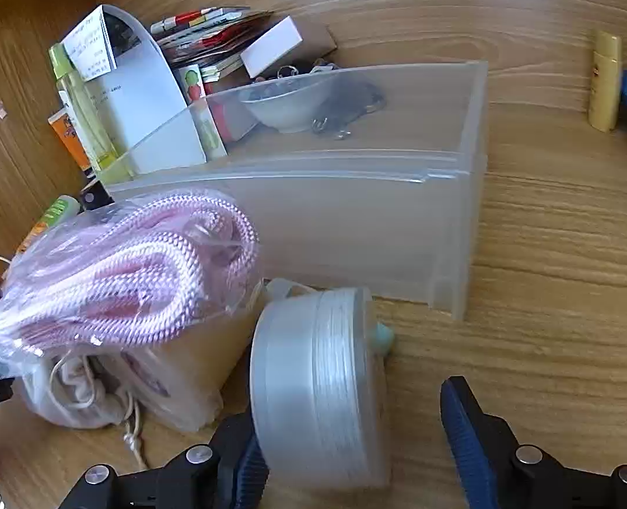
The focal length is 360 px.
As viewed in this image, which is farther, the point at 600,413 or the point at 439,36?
the point at 439,36

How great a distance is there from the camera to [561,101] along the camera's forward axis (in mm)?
290

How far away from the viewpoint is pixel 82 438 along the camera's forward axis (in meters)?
0.16

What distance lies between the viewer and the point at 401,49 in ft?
1.10

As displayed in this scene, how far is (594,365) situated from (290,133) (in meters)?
0.29

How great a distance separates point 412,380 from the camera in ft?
0.45

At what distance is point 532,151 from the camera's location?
0.805 ft

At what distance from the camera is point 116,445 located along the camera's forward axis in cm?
14.9

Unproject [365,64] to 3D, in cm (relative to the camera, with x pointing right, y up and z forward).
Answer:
(5.1, 21.4, 36.1)

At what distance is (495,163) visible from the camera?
0.795ft

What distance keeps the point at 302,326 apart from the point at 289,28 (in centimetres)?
31.9

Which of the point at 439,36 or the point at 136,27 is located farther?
the point at 439,36

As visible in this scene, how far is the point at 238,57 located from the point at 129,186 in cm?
21.0

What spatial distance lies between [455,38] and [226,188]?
0.985 feet

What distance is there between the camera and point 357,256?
6.21 inches

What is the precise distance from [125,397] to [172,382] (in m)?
0.07

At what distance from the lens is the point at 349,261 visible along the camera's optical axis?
164mm

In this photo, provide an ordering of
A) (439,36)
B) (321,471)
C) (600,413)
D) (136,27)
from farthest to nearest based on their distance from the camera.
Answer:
(439,36) > (136,27) > (600,413) > (321,471)

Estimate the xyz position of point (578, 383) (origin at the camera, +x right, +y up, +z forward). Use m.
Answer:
(0.108, -0.051, 0.111)

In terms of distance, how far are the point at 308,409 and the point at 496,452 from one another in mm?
45

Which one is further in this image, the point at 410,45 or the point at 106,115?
the point at 106,115

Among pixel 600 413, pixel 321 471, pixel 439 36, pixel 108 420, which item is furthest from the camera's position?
pixel 439 36

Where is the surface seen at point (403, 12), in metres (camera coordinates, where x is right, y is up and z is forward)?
(0.082, 0.255, 0.304)
